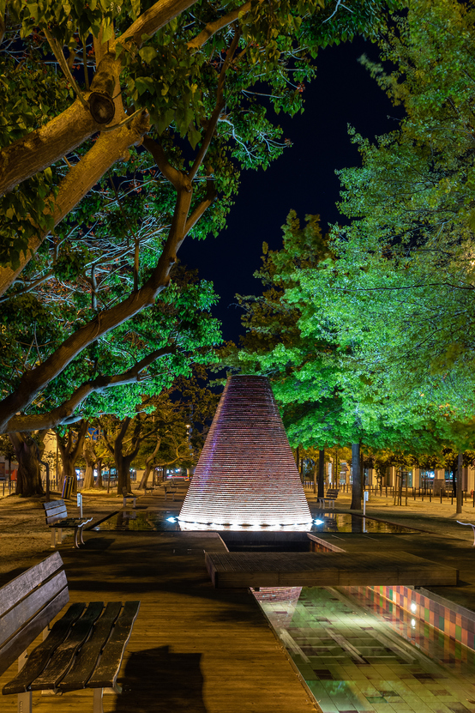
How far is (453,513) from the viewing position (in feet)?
93.2

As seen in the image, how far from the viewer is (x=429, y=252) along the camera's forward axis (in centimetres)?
1575

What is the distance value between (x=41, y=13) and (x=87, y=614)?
513cm

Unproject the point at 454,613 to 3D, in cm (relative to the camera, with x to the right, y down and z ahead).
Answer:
(285, 336, 797)

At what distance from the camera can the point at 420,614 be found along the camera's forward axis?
9.26 m

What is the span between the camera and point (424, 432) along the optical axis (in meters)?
26.5

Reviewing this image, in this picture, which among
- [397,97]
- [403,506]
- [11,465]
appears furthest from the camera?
[11,465]

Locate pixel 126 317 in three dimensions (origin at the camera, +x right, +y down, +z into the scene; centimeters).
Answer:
(-177, -62, 1000)

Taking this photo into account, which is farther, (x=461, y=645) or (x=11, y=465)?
(x=11, y=465)

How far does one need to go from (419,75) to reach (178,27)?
9.19 metres

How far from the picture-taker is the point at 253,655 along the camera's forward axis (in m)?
5.74

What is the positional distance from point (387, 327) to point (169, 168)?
7582 mm

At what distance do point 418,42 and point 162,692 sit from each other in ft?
47.4

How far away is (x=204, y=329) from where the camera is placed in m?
14.3

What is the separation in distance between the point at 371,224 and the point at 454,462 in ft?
107

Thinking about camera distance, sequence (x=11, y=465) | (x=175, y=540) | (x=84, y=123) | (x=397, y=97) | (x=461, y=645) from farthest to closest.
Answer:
(x=11, y=465), (x=397, y=97), (x=175, y=540), (x=461, y=645), (x=84, y=123)

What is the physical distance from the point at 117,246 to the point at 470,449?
20645 mm

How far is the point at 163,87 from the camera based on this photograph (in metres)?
5.42

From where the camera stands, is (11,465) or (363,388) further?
(11,465)

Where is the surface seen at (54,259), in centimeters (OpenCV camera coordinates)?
(-324, -170, 1118)

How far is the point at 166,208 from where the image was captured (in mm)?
12254

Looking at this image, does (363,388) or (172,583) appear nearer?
(172,583)

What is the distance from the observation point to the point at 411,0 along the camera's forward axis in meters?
14.0
